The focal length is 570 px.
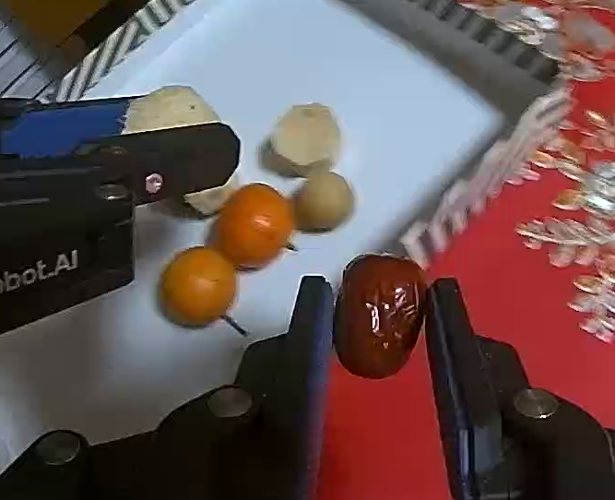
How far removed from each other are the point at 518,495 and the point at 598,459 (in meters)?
0.012

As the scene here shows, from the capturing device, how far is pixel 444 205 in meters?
0.199

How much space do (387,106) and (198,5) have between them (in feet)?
0.495

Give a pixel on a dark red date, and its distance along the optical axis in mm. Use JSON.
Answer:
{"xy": [381, 315], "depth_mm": 118}

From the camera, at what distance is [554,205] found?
220mm

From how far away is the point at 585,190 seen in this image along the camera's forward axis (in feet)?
0.711

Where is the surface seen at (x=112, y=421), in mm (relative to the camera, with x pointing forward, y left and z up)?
(252, 93, -84)

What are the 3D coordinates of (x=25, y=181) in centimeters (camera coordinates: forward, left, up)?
(9.1, 5.0, 1.0)

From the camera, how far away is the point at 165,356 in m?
0.255

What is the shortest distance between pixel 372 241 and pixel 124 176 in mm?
137

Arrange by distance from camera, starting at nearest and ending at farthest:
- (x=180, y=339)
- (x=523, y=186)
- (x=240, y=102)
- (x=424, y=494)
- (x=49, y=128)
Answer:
(x=49, y=128) < (x=424, y=494) < (x=523, y=186) < (x=180, y=339) < (x=240, y=102)

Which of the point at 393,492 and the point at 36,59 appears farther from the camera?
the point at 36,59

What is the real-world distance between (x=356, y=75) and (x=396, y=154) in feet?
0.179

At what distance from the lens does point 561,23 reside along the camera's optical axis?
0.250 m

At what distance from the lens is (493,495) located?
2.79 inches

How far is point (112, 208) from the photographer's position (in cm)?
10.0

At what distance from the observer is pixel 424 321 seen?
0.402 feet

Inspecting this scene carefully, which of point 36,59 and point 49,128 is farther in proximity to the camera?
point 36,59
